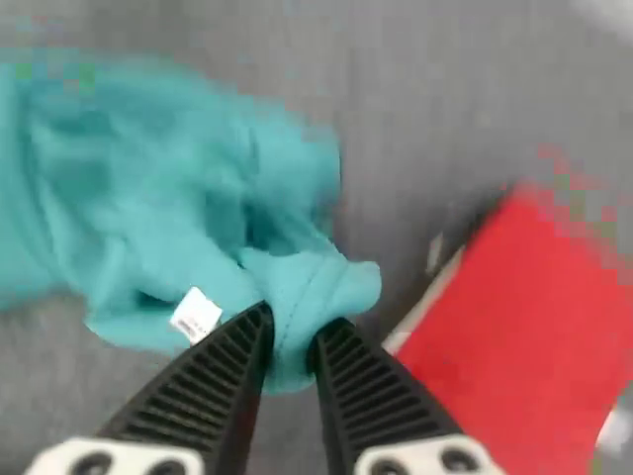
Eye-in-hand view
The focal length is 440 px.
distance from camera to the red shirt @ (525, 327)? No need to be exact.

approx. 26 cm

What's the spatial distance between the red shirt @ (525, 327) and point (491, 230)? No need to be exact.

approx. 6 cm

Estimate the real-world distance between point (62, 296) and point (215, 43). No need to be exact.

approx. 19 cm

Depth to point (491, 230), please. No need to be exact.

approx. 26 cm

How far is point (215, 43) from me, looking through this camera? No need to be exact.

approx. 30 cm

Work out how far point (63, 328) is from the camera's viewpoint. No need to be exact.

approx. 26 cm

